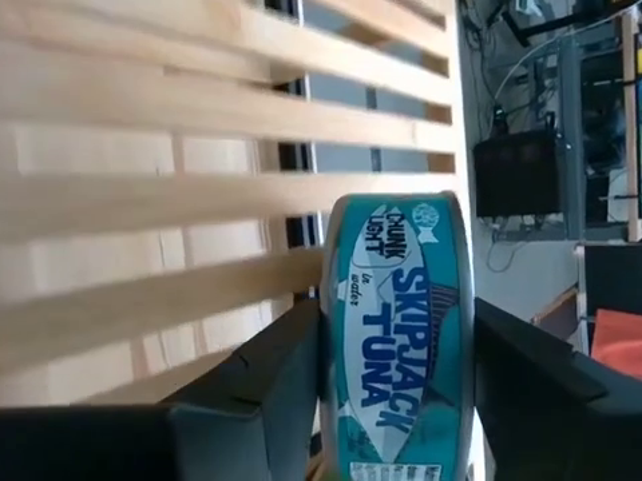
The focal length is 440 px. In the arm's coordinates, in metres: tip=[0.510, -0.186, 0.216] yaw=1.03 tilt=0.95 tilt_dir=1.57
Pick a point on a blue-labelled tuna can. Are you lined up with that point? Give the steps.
Blue-labelled tuna can: at (396, 349)
Spot straight below the gripper: (269, 305)
Offset right in the picture ~ -0.013 m, ignoring height (the point only appears right of the landing spot because of the viewpoint)
Offset up in the picture ~ -0.005 m
Picture right, in the arm's axes = (cos(yaw), sin(yaw)) = (cos(1.03), sin(1.03)) = (0.515, 0.857)
Picture up, in the arm's axes = (-sin(yaw), cos(yaw)) = (-0.857, 0.515)
Move = offset right * picture right + offset up * picture up = -0.013 * (0.515, 0.857) + (-0.005) * (-0.857, 0.515) = (-0.002, -0.014) m
Target = tip + move = (0.510, -0.186) + (-0.002, -0.014) = (0.508, -0.200) m
Distance to move = sqrt((-0.002)**2 + (-0.014)**2) = 0.014 m
Lined up (within 0.02 m)? 0.014 < 0.02, so yes
